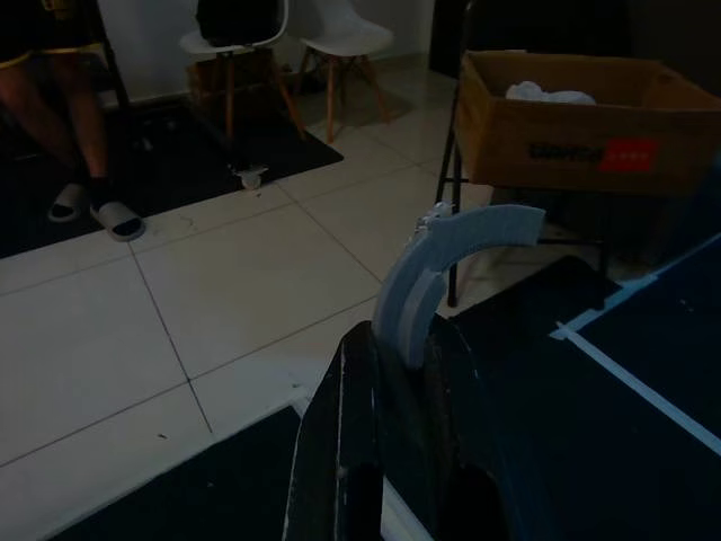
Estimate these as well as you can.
Of the point at (35, 113) and the point at (665, 129), the more distant from the viewpoint is the point at (35, 113).
The point at (148, 381) appears at a camera distance of 1.039m.
From where the picture was taken, the point at (526, 125) is about 0.838m away.
From the look of it, the point at (562, 319) is 1.158m from the camera.
The z-distance from the camera to the point at (41, 490) is 0.860m.
The point at (664, 442) has a depth from the camera of 0.897m.
The distance of the point at (664, 442) from the point at (41, 490) is about 1.193m.
The distance of the point at (562, 319) from the point at (148, 381) is about 1.006m.
